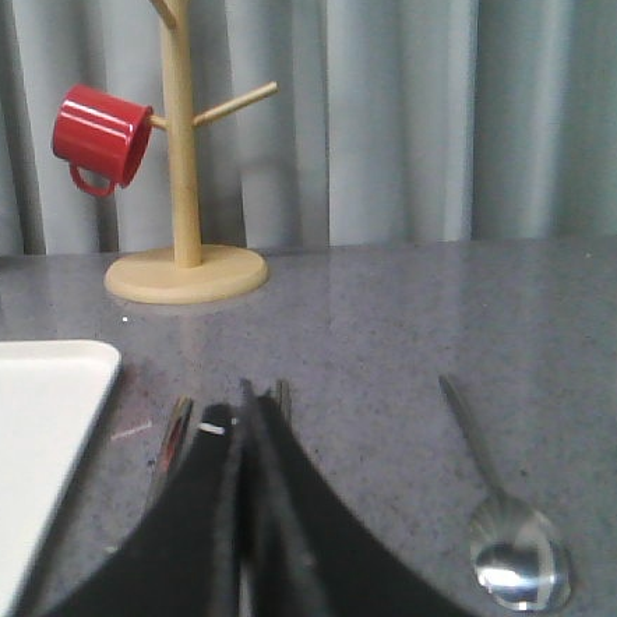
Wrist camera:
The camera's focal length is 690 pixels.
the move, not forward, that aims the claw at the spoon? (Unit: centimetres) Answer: right 10.8 centimeters / down 12.9 centimeters
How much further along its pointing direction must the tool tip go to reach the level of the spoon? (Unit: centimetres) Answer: approximately 11.6 centimeters
